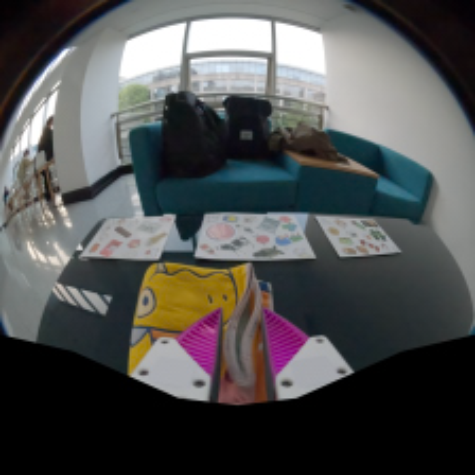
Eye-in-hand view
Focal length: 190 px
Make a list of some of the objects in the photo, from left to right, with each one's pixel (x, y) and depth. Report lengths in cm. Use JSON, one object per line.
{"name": "white sticker sheet", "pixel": [141, 238], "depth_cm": 34.5}
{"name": "black backpack", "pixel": [194, 136], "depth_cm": 62.7}
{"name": "white sticker sheet", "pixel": [230, 236], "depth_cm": 35.5}
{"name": "black backpack", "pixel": [247, 117], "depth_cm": 93.1}
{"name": "teal sofa", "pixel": [280, 183], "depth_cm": 72.2}
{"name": "brown bag", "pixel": [304, 138], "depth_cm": 71.6}
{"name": "white sticker sheet", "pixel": [348, 236], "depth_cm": 36.2}

